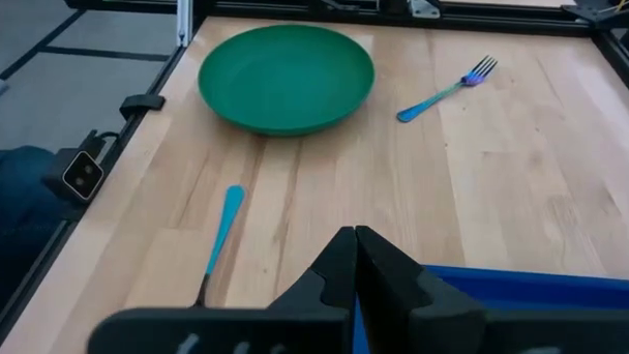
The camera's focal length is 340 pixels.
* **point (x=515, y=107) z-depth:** 47.7 cm.
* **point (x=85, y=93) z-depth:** 191.7 cm.
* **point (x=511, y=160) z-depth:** 41.8 cm.
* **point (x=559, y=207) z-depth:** 37.5 cm.
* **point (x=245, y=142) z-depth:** 44.3 cm.
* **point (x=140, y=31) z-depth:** 232.3 cm.
